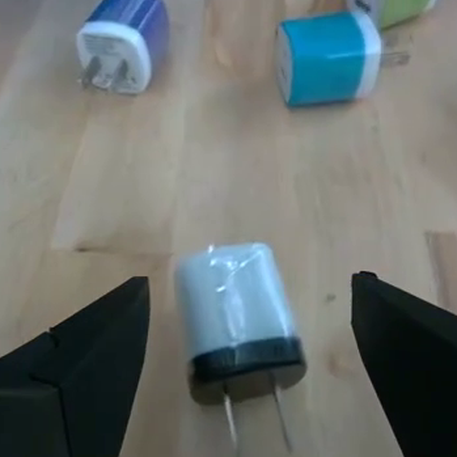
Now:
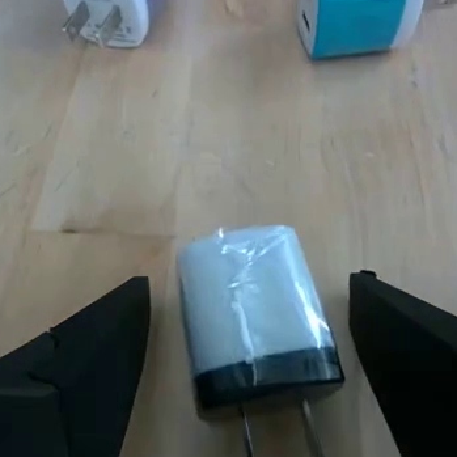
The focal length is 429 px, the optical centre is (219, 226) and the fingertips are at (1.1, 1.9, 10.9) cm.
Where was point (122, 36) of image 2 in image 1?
[128, 84]
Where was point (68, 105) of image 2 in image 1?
[81, 143]
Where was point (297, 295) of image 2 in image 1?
[270, 296]
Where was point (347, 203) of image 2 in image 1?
[316, 227]
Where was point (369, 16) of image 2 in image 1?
[336, 71]
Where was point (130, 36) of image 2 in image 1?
[134, 84]
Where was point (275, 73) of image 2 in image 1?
[257, 118]
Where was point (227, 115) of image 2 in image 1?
[216, 153]
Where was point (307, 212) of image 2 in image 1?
[282, 234]
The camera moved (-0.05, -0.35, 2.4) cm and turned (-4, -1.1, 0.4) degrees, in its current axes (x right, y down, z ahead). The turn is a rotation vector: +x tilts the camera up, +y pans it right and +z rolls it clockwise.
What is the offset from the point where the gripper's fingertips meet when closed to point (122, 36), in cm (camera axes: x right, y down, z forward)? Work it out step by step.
In image 1: (128, 84)
Lens distortion: small, but there's too little parallax to triangulate reliably
Depth by eye ≈ 15.8 cm
Right of the camera = (x − centre x) × depth ÷ focal length = (122 − 219) × 15.8 ÷ 429 = -3.6 cm
Down from the camera = (y − centre y) × depth ÷ focal length = (36 − 226) × 15.8 ÷ 429 = -7.0 cm
Offset = (right, down, depth) − fingertips = (-3.6, -7.0, 15.8) − (1.1, 1.9, 10.9) = (-4.7, -8.9, 4.9) cm
Between the fingers? no
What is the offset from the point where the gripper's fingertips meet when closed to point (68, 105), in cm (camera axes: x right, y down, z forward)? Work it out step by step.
In image 1: (81, 143)
Lens distortion: small
With the camera's turn undone = (81, 143) rotated by (4, 1.1, -0.4) degrees = (87, 113)
Disparity in x = 87 − 68 = 19 px
Pixels from centre = 87 − 219 = -132 px
Depth = (focal length × move right − pixels from centre × move ahead) ÷ disparity = (429 × (-0.05) − (-132) × 2.4) ÷ 19 = (-21.45 − (-316.8)) ÷ 19 = 295.35 ÷ 19 = 15.5 cm
Right of the camera = (x − centre x) × depth ÷ focal length = (68 − 219) × 15.5 ÷ 429 = -5.5 cm
Down from the camera = (y − centre y) × depth ÷ focal length = (105 − 226) × 15.5 ÷ 429 = -4.4 cm
Offset = (right, down, depth) − fingertips = (-5.5, -4.4, 15.5) − (1.1, 1.9, 10.9) = (-6.6, -6.3, 4.6) cm
Between the fingers? no
